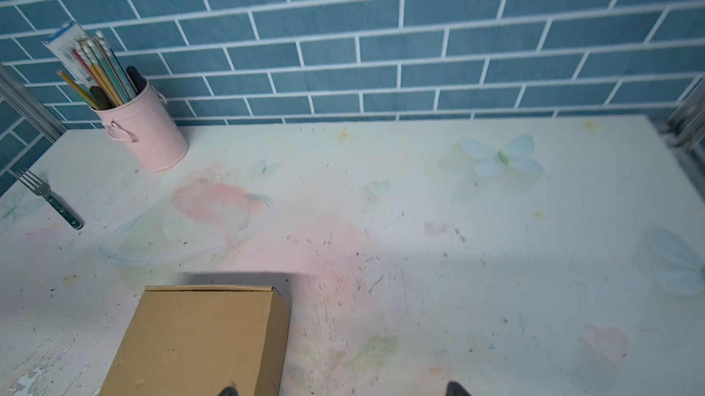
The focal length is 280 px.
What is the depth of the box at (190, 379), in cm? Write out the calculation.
Actual span ≈ 16.6 cm
Edges: (109, 368), (278, 391)
Apparent span = sqrt((278 - 109)^2 + (391 - 368)^2) = 171 px
Depth = focal length * actual span / apparent span = 280 * 16.6 / 171 = 27.2 cm
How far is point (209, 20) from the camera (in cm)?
43.8
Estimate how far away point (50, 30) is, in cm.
49.5
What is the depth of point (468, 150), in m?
0.444
